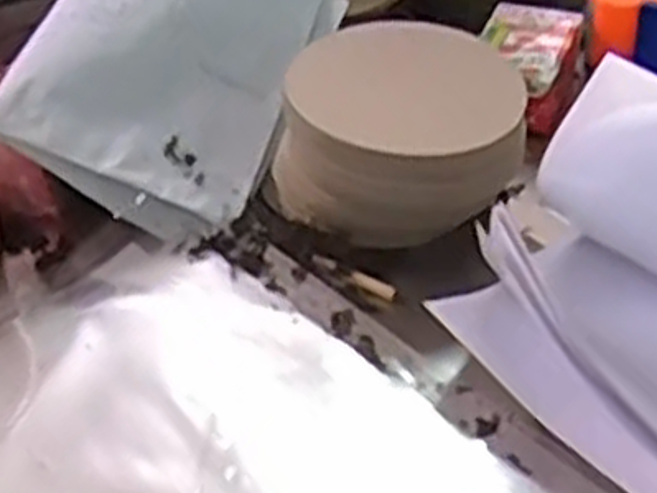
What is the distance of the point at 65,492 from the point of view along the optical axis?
0.55 m

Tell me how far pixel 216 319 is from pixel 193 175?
10.5 cm

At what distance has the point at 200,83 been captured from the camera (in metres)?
0.73

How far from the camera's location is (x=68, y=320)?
0.63 m

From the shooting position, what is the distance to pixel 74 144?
2.196 ft

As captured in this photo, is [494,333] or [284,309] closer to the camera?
[494,333]

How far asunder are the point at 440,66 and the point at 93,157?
21.2cm

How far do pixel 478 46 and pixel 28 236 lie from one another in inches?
11.62

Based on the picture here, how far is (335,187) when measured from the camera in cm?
66.0

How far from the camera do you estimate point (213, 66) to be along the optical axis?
0.74 meters

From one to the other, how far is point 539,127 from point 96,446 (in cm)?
36.7

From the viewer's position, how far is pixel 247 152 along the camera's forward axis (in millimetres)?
710

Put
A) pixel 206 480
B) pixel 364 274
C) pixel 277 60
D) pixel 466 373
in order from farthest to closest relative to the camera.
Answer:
pixel 277 60
pixel 364 274
pixel 466 373
pixel 206 480

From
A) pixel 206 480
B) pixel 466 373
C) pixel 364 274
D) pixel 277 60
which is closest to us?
pixel 206 480

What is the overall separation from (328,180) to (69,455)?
21.0cm

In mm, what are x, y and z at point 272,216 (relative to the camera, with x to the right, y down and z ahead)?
(-33, -17, 684)

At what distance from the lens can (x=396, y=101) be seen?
0.66 m

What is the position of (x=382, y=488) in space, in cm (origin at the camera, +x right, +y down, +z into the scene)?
(2.5, 11.3, 53.6)

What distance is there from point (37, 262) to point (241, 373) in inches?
6.27

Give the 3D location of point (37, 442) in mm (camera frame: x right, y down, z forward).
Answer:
(-143, 96, 570)

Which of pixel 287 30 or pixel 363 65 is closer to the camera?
pixel 363 65

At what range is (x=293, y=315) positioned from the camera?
24.63 inches

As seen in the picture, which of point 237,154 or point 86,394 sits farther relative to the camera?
point 237,154
